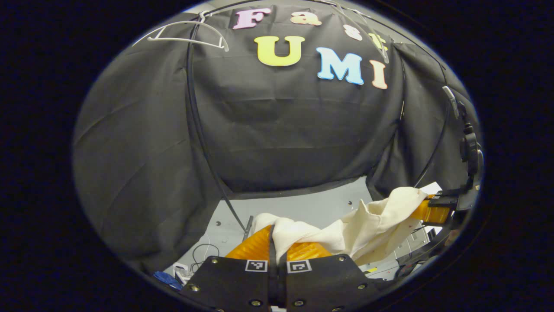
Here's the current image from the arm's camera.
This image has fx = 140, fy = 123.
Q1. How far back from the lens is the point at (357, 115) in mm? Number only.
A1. 861

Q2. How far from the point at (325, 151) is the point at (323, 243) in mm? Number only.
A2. 944

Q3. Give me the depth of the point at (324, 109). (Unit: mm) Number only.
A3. 822

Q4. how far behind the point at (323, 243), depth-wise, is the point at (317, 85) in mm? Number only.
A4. 635

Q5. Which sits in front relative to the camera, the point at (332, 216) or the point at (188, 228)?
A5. point at (188, 228)

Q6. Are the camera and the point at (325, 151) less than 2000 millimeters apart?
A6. Yes.

